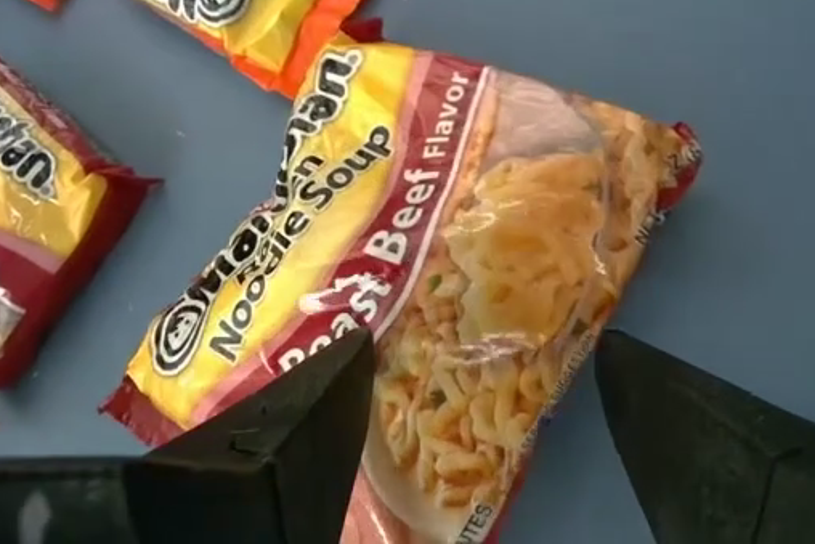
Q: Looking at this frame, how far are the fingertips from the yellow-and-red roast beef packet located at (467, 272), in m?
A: about 0.018 metres
